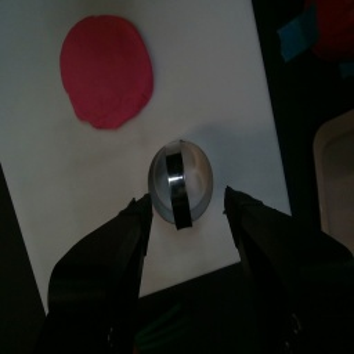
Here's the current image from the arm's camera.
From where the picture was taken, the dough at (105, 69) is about 0.201 m away.
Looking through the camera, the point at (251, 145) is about 0.209 m away.
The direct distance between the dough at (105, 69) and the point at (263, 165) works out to 0.165 m.
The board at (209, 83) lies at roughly 0.204 m from the camera.
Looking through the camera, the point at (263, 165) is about 0.211 m away.
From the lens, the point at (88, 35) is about 0.199 m away.
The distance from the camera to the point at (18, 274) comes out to 0.227 m.
